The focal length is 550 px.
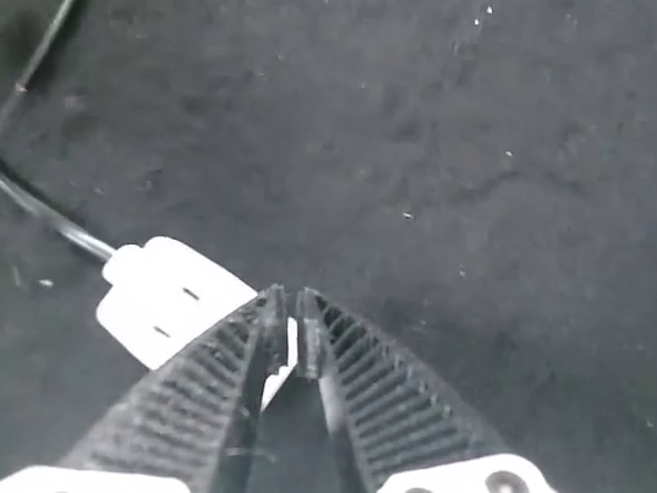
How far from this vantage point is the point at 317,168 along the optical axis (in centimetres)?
16.4

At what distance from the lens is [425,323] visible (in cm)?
15.9

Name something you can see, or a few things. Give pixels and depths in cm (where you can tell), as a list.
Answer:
- white outlet socket (162, 299): 15.5 cm
- small white plug (283, 368)

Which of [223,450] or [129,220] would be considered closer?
[223,450]

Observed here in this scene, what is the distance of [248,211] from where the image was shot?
0.164 m

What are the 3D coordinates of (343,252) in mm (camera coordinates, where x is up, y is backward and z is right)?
(-2, -162, 4)

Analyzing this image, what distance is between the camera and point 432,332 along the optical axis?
0.522 feet

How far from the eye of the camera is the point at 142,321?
0.154 meters

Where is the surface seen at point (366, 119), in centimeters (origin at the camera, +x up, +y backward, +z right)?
(3.8, -16.5, 1.1)

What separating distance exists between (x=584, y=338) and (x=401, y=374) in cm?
8.1

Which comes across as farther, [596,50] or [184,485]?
[596,50]

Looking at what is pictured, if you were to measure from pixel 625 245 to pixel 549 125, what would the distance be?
0.041 m

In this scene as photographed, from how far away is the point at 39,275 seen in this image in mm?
166

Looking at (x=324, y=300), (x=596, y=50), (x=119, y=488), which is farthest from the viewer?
(x=596, y=50)

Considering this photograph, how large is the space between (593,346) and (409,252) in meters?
0.058

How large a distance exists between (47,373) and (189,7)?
0.383 feet

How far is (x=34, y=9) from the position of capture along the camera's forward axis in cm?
17.2

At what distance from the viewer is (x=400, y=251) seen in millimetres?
161
